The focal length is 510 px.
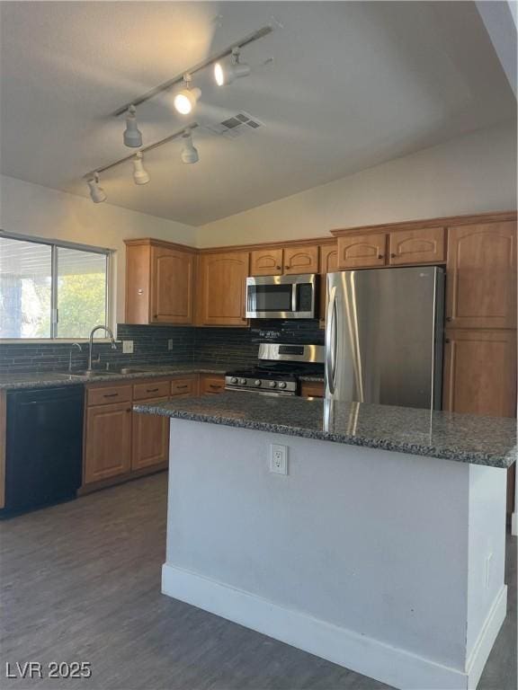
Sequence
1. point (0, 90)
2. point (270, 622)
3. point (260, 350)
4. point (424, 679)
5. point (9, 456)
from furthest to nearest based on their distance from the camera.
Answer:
1. point (260, 350)
2. point (9, 456)
3. point (0, 90)
4. point (270, 622)
5. point (424, 679)

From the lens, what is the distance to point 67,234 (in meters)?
4.23

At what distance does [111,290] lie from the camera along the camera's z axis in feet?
15.4

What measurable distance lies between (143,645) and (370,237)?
305 cm

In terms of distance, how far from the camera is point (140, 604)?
2342 millimetres

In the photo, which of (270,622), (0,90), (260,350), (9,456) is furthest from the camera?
(260,350)

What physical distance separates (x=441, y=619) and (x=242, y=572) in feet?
2.75

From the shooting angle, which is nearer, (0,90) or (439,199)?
(0,90)

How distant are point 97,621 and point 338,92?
10.3 feet

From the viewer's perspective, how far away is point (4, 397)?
10.8ft

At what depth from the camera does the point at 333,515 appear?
200cm

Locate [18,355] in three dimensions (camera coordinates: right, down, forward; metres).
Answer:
(-1.83, 0.08, 3.91)

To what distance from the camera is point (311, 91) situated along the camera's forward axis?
3123 mm

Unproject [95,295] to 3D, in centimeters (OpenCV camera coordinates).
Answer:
(-146, -45, 459)

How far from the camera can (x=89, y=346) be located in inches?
174

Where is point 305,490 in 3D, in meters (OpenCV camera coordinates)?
(0.19, 0.59, 2.07)

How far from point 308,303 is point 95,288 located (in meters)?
1.91

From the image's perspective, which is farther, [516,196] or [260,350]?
[260,350]

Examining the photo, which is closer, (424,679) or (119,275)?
(424,679)

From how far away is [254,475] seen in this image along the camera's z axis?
220cm

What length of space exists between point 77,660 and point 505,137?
418 cm

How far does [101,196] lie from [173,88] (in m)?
1.26

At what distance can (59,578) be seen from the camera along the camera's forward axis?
8.41ft
